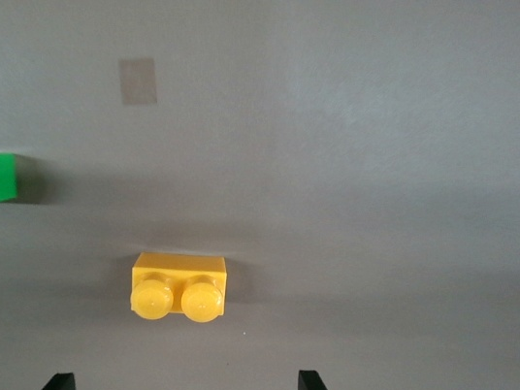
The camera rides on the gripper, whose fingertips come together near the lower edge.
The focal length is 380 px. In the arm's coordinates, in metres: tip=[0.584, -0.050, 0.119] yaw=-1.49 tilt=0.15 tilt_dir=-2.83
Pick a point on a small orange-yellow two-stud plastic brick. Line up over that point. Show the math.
Small orange-yellow two-stud plastic brick: pixel (176, 283)
Spot straight below the gripper: (191, 308)
Offset right in the picture ≈ -0.010 m
Offset up in the picture ≈ 0.011 m
Picture right, in the arm's axes = (cos(yaw), sin(yaw)) = (cos(-1.49), sin(-1.49)) = (0.081, -0.997)
Picture up, in the arm's axes = (-sin(yaw), cos(yaw)) = (0.997, 0.081)
Move = offset right * picture right + offset up * picture up = -0.010 * (0.081, -0.997) + 0.011 * (0.997, 0.081) = (0.010, 0.011) m
New position = tip + move = (0.584, -0.050) + (0.010, 0.011) = (0.594, -0.039) m
Length of the move = sqrt(0.010^2 + 0.011^2) = 0.015 m
Lined up to begin with (within 0.02 m)? 0.015 < 0.02, so yes
